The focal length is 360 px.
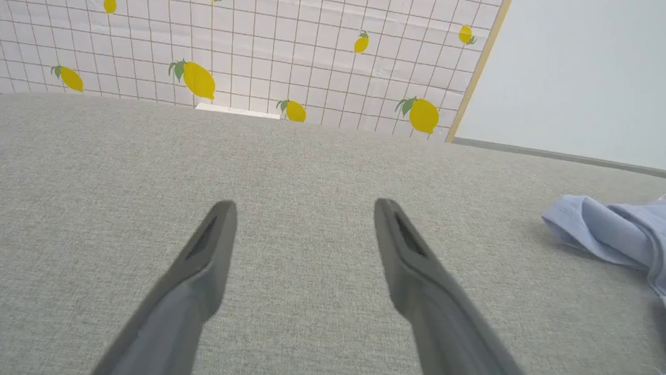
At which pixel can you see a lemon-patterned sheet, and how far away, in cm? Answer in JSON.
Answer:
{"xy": [237, 19], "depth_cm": 76.6}

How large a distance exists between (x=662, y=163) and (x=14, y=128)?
1701 mm

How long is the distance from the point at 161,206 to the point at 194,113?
0.177 metres

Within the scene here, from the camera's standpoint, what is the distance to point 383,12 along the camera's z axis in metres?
0.780

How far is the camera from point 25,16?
72.0cm

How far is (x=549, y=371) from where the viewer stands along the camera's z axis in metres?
0.201

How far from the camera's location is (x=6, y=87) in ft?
2.640

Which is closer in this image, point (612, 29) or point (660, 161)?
point (612, 29)

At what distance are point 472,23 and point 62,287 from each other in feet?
2.888

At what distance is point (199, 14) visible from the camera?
75.2 cm

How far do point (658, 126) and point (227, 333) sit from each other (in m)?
1.489

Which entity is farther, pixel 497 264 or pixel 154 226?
pixel 497 264

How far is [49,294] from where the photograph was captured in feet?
0.553

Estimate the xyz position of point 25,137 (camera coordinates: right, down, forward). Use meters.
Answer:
(-0.271, -0.044, 0.278)

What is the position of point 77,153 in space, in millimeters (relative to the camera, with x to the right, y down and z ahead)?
(-214, -29, 271)

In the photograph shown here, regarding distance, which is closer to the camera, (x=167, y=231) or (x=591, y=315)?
(x=167, y=231)

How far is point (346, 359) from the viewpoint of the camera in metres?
0.180

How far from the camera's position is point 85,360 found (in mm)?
149
